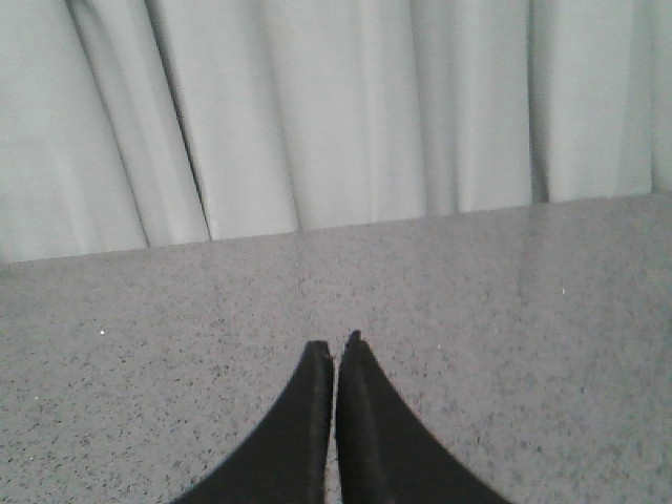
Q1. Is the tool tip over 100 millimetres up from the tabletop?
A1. yes

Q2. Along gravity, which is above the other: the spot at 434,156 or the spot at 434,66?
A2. the spot at 434,66

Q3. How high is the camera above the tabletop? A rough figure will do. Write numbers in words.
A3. two hundred forty-eight millimetres

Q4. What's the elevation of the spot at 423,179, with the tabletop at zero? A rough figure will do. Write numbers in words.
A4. forty-eight millimetres

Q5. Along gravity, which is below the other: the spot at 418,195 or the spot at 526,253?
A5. the spot at 526,253

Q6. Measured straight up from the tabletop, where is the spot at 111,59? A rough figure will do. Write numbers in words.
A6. two hundred ten millimetres

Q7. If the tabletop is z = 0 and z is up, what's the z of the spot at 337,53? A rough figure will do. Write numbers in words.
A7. one hundred ninety-eight millimetres

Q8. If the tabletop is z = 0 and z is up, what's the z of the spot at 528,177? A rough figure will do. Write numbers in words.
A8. thirty-seven millimetres

